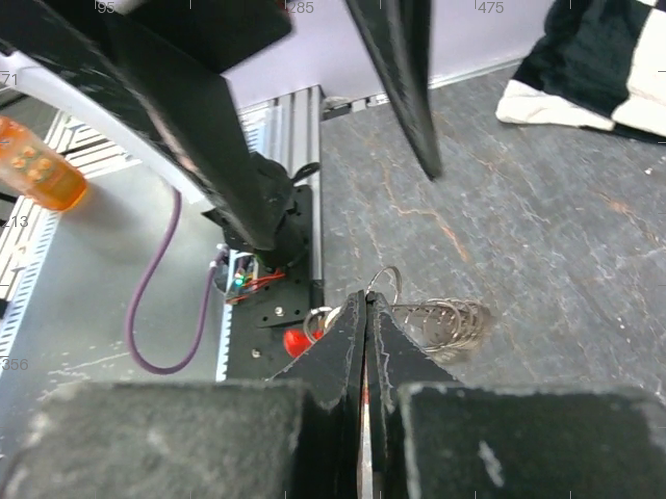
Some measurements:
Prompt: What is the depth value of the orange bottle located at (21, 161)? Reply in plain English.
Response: Looking through the camera, the orange bottle located at (21, 161) is about 0.70 metres away.

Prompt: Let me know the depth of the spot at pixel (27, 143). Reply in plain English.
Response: The spot at pixel (27, 143) sits 0.71 metres from the camera.

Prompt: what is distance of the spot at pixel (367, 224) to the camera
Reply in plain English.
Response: Seen from the camera, the spot at pixel (367, 224) lies at a depth of 0.56 metres.

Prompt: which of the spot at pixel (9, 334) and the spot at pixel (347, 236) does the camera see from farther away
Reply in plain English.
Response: Of the two, the spot at pixel (9, 334) and the spot at pixel (347, 236), the farther is the spot at pixel (9, 334).

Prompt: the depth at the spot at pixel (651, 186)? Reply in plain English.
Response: The camera's distance to the spot at pixel (651, 186) comes out to 0.45 metres.

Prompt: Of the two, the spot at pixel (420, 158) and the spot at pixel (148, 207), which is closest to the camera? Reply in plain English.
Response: Between the spot at pixel (420, 158) and the spot at pixel (148, 207), the one that comes first in depth is the spot at pixel (420, 158).

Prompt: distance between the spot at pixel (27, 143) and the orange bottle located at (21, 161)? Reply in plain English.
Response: The distance separating the spot at pixel (27, 143) and the orange bottle located at (21, 161) is roughly 0.03 metres.

